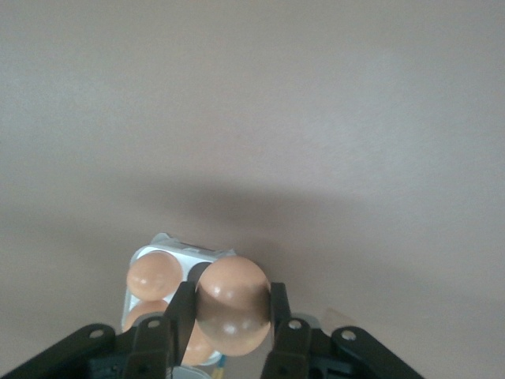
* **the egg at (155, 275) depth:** 26 cm.
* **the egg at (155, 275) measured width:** 5 cm.
